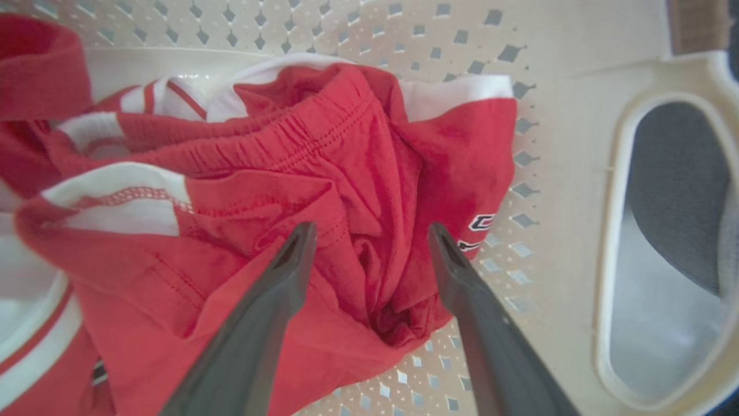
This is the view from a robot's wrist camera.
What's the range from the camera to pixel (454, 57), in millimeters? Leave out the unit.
122
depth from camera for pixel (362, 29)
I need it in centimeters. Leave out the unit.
14.0
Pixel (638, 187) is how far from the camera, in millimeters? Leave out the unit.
235
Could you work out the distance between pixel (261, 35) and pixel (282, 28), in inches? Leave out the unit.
0.5
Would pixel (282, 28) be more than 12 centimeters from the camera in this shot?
Yes.
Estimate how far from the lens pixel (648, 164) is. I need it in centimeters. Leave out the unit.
22.2
